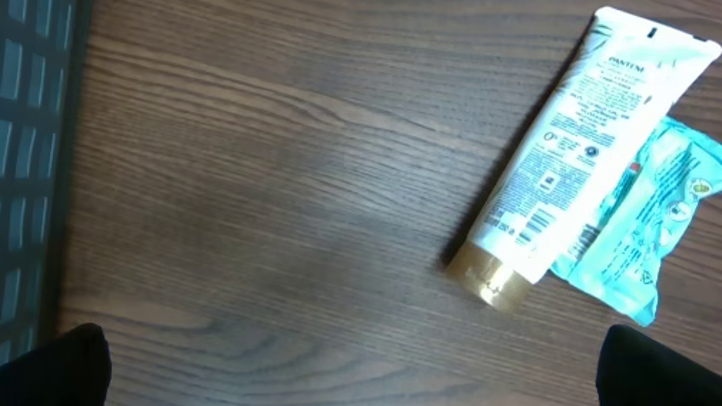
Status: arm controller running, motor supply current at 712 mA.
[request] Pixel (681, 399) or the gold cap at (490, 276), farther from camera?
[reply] The gold cap at (490, 276)
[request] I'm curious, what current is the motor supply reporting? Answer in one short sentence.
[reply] The motor supply current is 712 mA.
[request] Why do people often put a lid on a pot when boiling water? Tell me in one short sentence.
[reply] A lid traps heat so the water boils faster.
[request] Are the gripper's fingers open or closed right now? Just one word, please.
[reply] Open
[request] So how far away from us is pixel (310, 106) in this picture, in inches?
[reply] Approximately 12.1in
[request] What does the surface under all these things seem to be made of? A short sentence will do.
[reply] It seems to be made of dark brown wood.
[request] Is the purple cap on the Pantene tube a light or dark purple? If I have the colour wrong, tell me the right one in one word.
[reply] Gold
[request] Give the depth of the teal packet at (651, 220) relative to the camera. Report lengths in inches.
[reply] Approximately 11.4in
